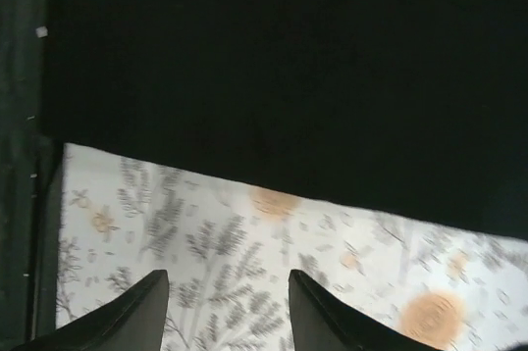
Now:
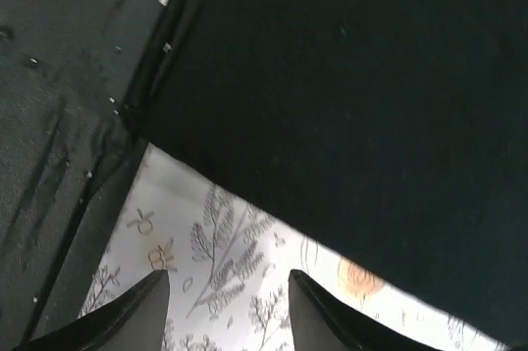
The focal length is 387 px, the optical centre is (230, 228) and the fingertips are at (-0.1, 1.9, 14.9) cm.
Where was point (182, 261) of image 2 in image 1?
[119, 220]
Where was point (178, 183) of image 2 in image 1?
[95, 163]
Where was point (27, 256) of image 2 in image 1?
[11, 245]
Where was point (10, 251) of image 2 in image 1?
out of view
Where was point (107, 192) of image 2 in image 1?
[55, 185]
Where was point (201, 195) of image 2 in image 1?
[116, 167]
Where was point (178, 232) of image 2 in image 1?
[108, 199]
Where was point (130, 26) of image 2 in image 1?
[25, 60]
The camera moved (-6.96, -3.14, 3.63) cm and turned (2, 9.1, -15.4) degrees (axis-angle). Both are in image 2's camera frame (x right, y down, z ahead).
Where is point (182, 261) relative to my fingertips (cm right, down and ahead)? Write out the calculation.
In image 1: (119, 220)
Lens distortion: small
Corrected for the turn = (119, 220) rotated by (-2, -9.1, 15.4) degrees = (54, 194)
Disparity in x = 54 - 182 = -128 px
Pixels from centre = 54 - 230 = -176 px
Depth = (focal length * move right - pixels from centre * move ahead) / disparity = (387 * (-6.96) - (-176) * 3.63) / (-128) = (-2693.52 - (-638.88)) / (-128) = -2054.64 / (-128) = 16.1 cm
Right of the camera = (x - centre x) * depth / focal length = (182 - 230) * 16.1 / 387 = -2.0 cm
Down from the camera = (y - centre y) * depth / focal length = (261 - 228) * 16.1 / 387 = 1.4 cm
From the fingertips = (right, down, depth) - fingertips = (-2.0, 1.4, 16.1) - (-0.1, 1.9, 14.9) = (-1.9, -0.5, 1.2) cm
Between the fingers? maybe
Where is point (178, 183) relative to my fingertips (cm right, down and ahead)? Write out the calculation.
In image 1: (95, 163)
Lens distortion: small
Corrected for the turn = (95, 163) rotated by (-2, -9.1, 15.4) degrees = (46, 129)
Disparity in x = 46 - 178 = -132 px
Pixels from centre = 46 - 230 = -184 px
Depth = (focal length * move right - pixels from centre * move ahead) / disparity = (387 * (-6.96) - (-184) * 3.63) / (-132) = (-2693.52 - (-667.92)) / (-132) = -2025.6 / (-132) = 15.3 cm
Right of the camera = (x - centre x) * depth / focal length = (178 - 230) * 15.3 / 387 = -2.1 cm
Down from the camera = (y - centre y) * depth / focal length = (183 - 228) * 15.3 / 387 = -1.8 cm
From the fingertips = (right, down, depth) - fingertips = (-2.1, -1.8, 15.3) - (-0.1, 1.9, 14.9) = (-2.0, -3.7, 0.4) cm
Between the fingers? no
